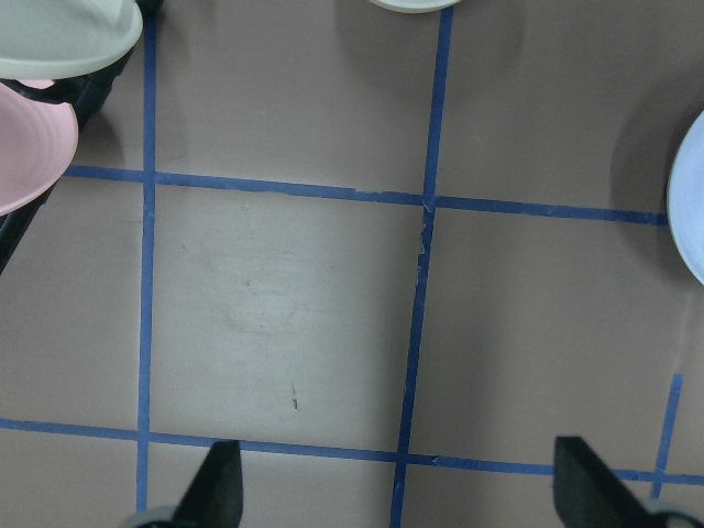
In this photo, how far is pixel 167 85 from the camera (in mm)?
422

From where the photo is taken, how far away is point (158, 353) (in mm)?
461

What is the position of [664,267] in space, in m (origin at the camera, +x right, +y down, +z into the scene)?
(0.271, 0.002, 0.445)

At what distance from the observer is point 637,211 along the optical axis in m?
0.437

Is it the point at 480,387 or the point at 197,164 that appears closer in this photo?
the point at 197,164

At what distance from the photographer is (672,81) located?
0.419 m

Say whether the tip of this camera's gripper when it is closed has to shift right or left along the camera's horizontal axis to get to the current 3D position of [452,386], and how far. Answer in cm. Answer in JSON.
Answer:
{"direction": "right", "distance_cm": 7.6}

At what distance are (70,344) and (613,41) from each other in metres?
0.533

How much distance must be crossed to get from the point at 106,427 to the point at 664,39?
0.591 m

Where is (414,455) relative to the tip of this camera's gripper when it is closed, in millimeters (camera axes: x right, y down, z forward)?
(43, 119, 315)

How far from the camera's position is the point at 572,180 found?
0.432m

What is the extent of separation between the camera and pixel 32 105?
39.6 centimetres

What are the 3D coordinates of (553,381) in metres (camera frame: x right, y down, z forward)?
(0.180, 0.104, 0.463)

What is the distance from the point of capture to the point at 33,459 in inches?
18.86

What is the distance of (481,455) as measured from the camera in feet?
1.559

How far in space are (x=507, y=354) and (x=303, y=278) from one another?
0.641 ft

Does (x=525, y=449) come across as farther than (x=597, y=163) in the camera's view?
Yes

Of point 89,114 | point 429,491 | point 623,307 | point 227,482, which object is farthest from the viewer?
point 429,491

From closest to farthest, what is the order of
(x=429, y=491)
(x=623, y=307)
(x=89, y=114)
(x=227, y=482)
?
1. (x=227, y=482)
2. (x=89, y=114)
3. (x=623, y=307)
4. (x=429, y=491)

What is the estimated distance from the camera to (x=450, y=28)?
0.412 m

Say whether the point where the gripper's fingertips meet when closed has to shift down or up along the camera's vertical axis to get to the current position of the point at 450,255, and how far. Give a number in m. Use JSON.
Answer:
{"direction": "up", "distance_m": 0.066}

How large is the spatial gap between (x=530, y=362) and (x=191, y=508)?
399 millimetres

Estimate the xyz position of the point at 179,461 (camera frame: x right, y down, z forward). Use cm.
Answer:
(-16.4, 18.3, 47.8)

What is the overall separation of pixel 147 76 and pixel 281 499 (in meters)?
0.397

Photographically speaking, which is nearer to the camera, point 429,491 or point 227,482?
point 227,482

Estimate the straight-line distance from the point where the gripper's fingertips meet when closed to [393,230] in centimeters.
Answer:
29.5

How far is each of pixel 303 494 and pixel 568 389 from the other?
26.5cm
